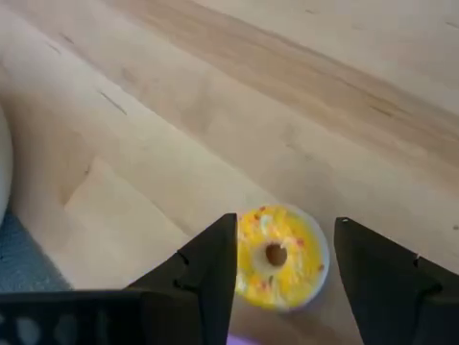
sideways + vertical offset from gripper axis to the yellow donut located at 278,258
The gripper should go 2 millimeters left and 35 millimeters down.

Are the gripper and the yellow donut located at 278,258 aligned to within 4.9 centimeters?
yes

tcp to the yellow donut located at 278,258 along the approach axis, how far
About 34 millimeters along the axis.

